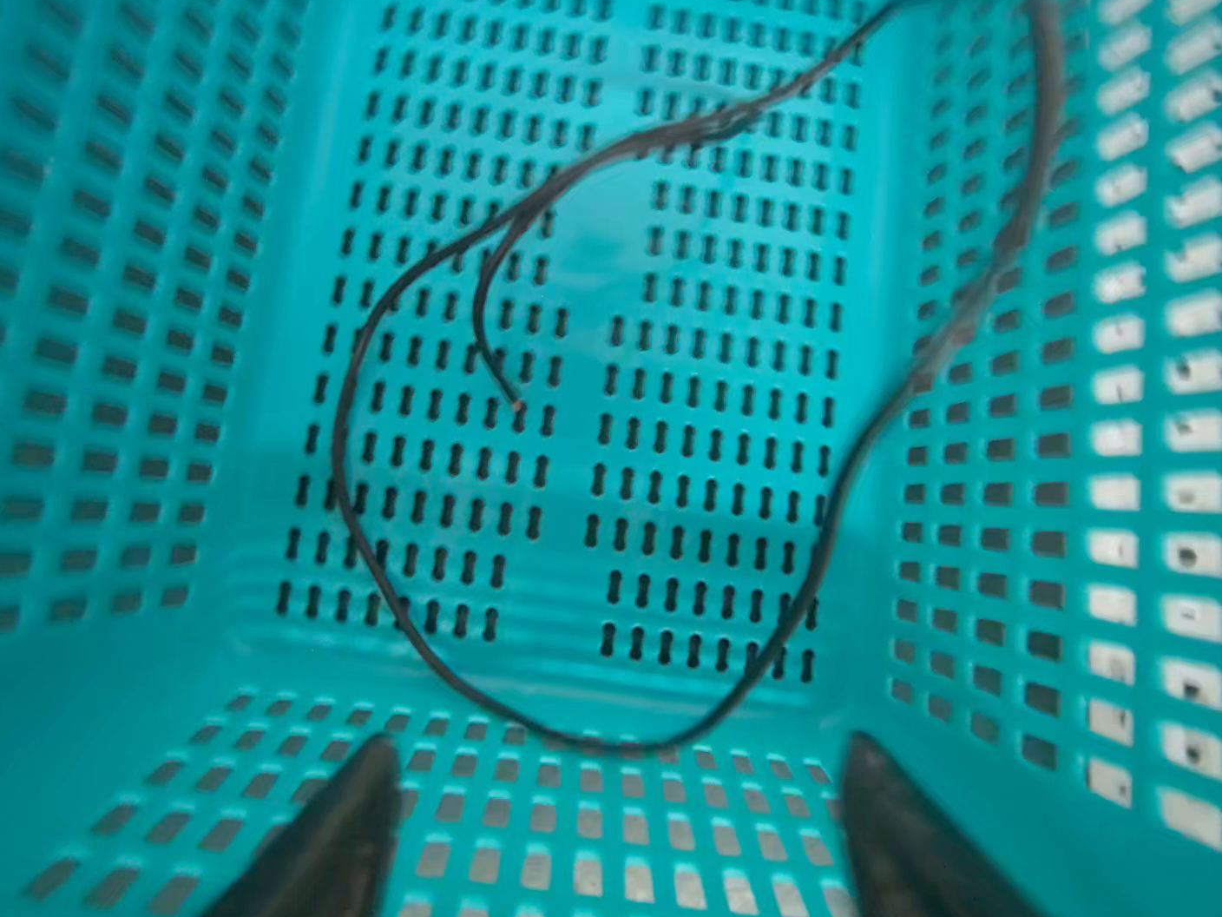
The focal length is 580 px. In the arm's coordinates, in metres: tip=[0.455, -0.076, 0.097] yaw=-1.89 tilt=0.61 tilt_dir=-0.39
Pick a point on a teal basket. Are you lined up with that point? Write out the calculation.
Teal basket: at (130, 149)
Going straight down, the gripper lands at: (595, 659)
Offset right in the image ≈ -0.110 m
Offset up in the image ≈ 0.119 m
Image right, in the arm's axes = (cos(yaw), sin(yaw)) = (cos(-1.89), sin(-1.89)) = (-0.314, -0.949)
Image up, in the arm's axes = (-sin(yaw), cos(yaw)) = (0.949, -0.314)
Move = offset right · image right + offset up · image up = -0.110 · (-0.314, -0.949) + 0.119 · (0.949, -0.314) = (0.147, 0.067) m
Goal = tip + move = (0.455, -0.076) + (0.147, 0.067) = (0.602, -0.009) m
Length of the move = √(0.147² + 0.067²) = 0.162 m
Lined up (within 0.02 m)? 0.162 ≥ 0.02, so no
